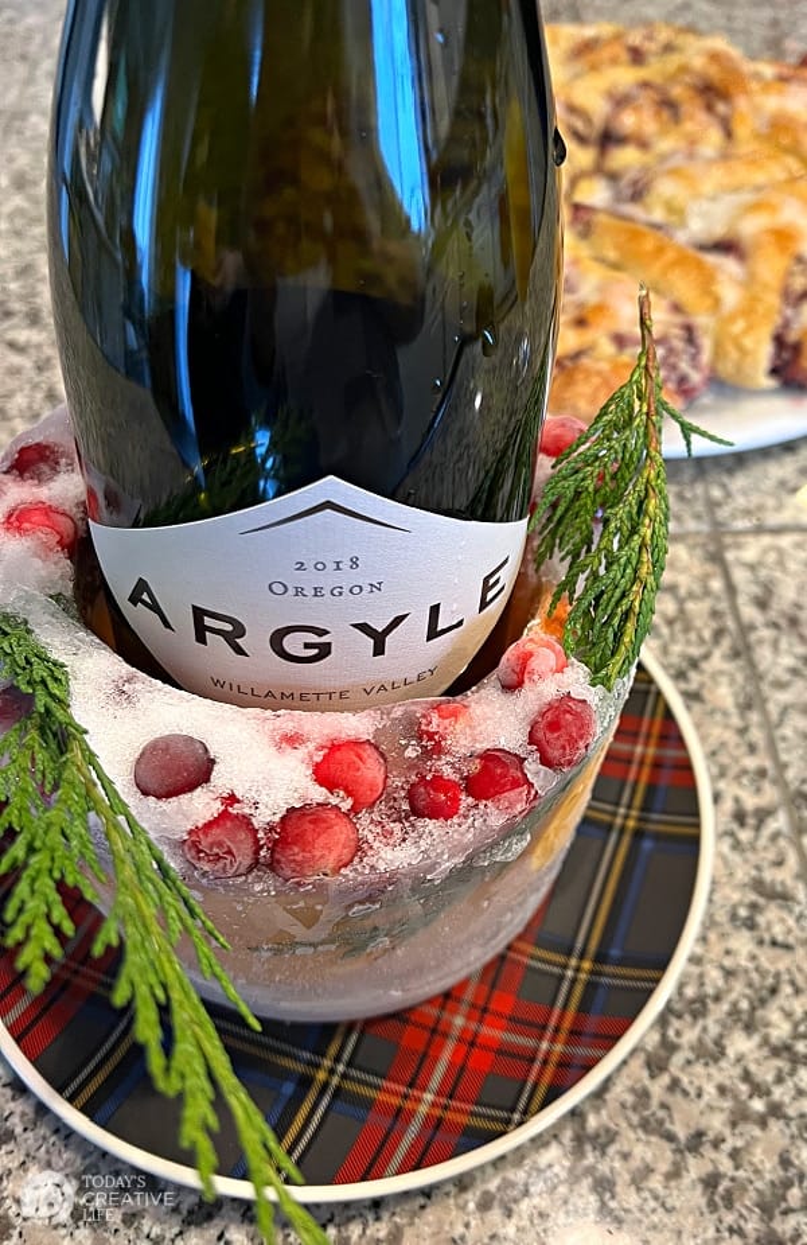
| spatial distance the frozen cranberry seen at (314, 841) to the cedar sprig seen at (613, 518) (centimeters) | 9.9 |
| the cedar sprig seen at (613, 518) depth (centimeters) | 37.5 |
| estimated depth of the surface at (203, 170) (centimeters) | 34.2 |
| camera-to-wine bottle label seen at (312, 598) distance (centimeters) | 34.9 |
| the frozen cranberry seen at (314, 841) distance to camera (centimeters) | 33.7 |
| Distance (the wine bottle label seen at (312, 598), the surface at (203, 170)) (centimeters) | 8.8 |
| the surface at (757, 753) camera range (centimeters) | 48.5 |
